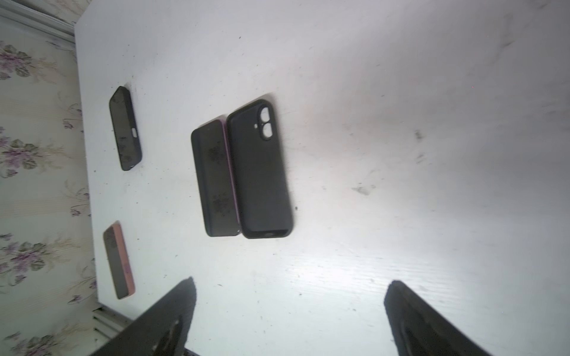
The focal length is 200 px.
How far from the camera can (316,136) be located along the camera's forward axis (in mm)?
209

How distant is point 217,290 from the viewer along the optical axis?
0.964 ft

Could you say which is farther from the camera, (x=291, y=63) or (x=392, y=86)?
(x=291, y=63)

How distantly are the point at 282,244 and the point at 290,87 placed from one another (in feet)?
0.550

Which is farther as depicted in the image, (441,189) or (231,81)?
(231,81)

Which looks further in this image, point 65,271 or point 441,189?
point 65,271

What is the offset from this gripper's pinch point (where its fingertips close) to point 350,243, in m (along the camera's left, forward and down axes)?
(-0.061, 0.101, 0.011)

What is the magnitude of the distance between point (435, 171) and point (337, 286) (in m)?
0.136

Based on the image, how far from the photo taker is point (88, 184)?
53.2cm

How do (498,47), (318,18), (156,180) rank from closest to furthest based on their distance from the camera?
1. (498,47)
2. (318,18)
3. (156,180)

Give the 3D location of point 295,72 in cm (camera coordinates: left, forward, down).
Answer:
(-0.7, 21.8, -10.6)

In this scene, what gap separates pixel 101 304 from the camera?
0.565 m

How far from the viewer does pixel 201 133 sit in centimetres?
28.4

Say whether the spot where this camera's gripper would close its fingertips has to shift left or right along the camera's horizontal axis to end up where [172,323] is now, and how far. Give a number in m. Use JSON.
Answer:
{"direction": "left", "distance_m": 0.044}

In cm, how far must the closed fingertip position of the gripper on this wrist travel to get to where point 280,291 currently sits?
16.5

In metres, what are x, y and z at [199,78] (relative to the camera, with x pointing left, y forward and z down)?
(0.134, 0.297, -0.136)

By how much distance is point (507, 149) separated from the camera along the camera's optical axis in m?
0.139

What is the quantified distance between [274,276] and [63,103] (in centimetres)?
75.5

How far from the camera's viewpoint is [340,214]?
0.652 feet

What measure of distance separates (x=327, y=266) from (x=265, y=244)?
0.262 ft

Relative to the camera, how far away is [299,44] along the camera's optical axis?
21.5 centimetres

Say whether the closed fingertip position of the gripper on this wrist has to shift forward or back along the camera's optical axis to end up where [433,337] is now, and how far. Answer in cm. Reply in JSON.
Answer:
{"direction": "back", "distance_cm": 3.0}

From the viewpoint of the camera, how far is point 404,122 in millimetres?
169

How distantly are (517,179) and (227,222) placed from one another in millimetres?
280

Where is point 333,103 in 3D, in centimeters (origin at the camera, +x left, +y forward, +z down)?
(-4.4, 19.8, -6.8)

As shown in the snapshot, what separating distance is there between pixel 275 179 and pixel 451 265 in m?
0.172

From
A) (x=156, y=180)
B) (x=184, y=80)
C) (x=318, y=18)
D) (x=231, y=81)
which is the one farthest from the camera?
(x=156, y=180)
